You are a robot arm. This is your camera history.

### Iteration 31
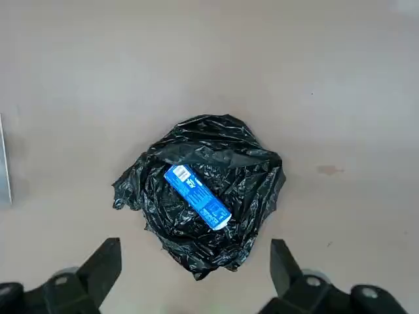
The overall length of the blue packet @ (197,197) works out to 190 millimeters.
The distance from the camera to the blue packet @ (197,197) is 583 millimeters.

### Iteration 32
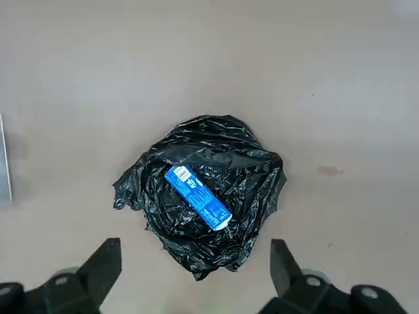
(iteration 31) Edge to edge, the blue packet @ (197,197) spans 59 millimeters.
